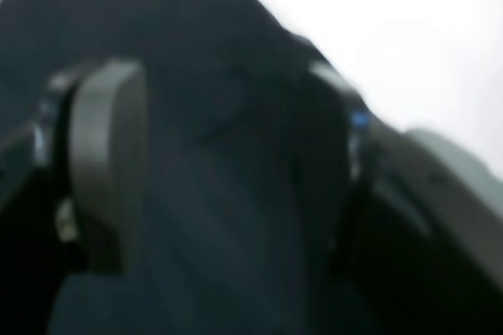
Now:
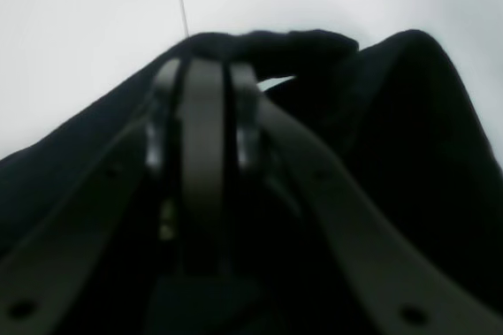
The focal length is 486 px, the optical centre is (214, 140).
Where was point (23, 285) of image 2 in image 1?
on the gripper
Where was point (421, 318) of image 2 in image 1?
on the gripper
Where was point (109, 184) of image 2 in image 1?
on the gripper
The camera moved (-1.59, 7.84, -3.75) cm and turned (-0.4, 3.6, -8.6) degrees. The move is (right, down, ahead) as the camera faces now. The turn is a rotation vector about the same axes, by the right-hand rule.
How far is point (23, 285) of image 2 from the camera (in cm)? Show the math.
Match in image 1: it moves with the camera, so can't triangulate
Depth ≈ 6.3 cm
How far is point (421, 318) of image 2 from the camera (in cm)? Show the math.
Match in image 1: it moves with the camera, so can't triangulate
Depth ≈ 5.8 cm
